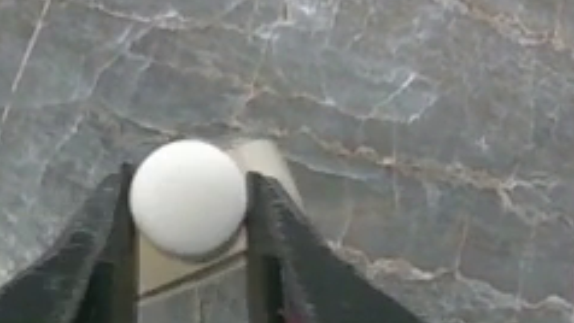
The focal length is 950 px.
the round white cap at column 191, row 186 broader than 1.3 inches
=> No
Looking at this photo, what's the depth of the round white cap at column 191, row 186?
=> About 133 millimeters from the camera.
